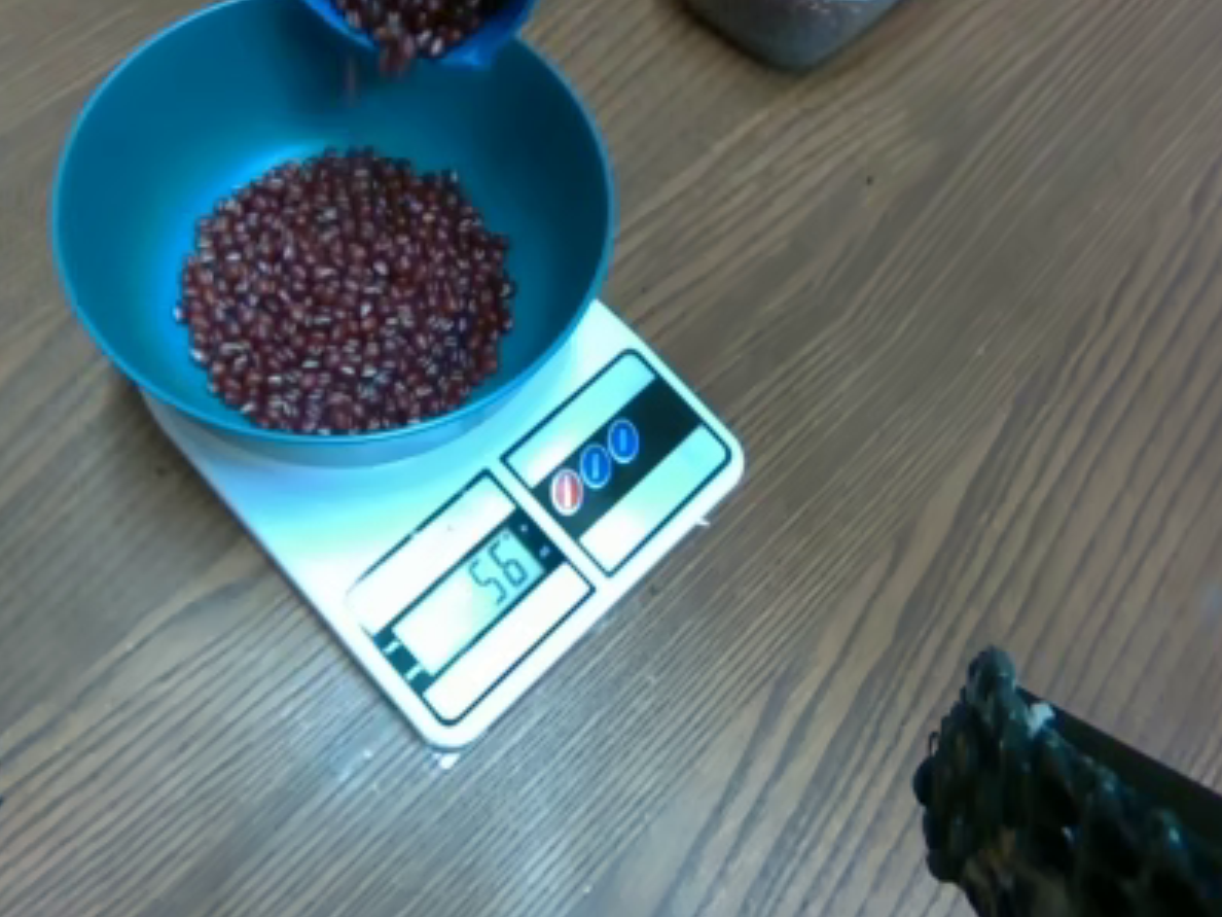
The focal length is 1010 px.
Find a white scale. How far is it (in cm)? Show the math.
Location: (461, 551)
Edge pixels: (297, 586), (606, 311)
Span in pixels = √((606 − 297)² + (586 − 311)²) = 414 px
Actual span ≈ 15.0 cm
Distance from the camera = focal length × actual span ÷ span in pixels = 1010 × 15.0 ÷ 414 = 36.6 cm
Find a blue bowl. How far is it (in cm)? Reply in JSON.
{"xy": [248, 91], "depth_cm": 35.4}
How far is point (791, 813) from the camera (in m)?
0.324
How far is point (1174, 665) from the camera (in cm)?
35.3
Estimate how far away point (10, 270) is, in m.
0.399
